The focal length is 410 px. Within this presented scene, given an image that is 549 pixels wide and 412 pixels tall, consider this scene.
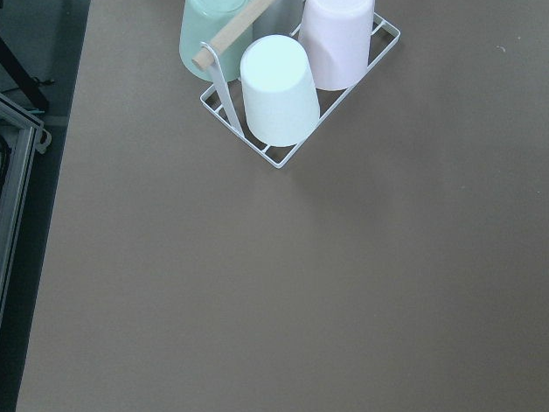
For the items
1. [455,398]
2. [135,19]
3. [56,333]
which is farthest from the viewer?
[135,19]

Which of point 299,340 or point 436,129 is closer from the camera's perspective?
point 299,340

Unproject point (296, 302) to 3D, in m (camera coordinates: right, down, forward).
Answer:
(0.025, 0.107, 0.450)

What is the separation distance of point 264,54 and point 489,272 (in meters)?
0.331

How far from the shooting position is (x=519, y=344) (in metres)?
0.426

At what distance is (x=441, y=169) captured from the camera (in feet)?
1.546

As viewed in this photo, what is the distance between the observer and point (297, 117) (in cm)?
36.8

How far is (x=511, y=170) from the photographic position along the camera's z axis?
0.466 meters

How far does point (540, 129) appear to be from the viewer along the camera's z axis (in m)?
0.474

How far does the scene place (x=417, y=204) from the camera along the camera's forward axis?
0.465m

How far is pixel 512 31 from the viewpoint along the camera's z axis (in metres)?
0.503

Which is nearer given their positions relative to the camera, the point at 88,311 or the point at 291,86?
the point at 291,86

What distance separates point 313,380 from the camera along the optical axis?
1.417 feet

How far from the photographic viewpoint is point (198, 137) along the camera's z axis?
50.0 cm

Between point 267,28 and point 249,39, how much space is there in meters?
0.048

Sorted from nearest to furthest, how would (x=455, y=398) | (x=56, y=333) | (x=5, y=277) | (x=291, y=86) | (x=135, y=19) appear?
1. (x=291, y=86)
2. (x=455, y=398)
3. (x=56, y=333)
4. (x=135, y=19)
5. (x=5, y=277)

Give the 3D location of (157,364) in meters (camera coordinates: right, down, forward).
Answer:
(-0.128, 0.174, 0.446)

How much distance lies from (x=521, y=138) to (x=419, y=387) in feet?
1.002

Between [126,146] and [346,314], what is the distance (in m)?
0.330

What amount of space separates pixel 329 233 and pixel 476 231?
163mm

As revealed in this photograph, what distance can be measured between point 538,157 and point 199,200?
0.397 metres

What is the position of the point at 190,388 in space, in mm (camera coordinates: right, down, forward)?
(-91, 197, 438)

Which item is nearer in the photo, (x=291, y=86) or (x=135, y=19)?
(x=291, y=86)
